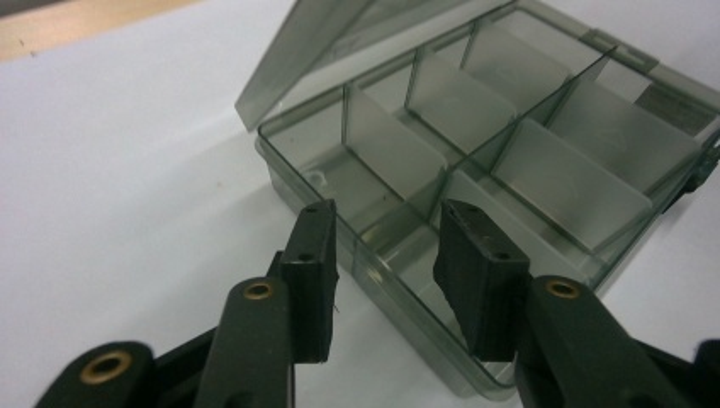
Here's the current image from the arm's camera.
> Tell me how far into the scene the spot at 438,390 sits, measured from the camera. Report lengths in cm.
14.1cm
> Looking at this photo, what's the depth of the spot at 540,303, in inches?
2.4in
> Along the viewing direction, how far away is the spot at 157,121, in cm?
20.9cm
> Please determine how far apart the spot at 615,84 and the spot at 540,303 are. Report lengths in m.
0.213m
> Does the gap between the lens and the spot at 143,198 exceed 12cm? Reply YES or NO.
YES
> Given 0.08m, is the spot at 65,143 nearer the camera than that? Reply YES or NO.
NO
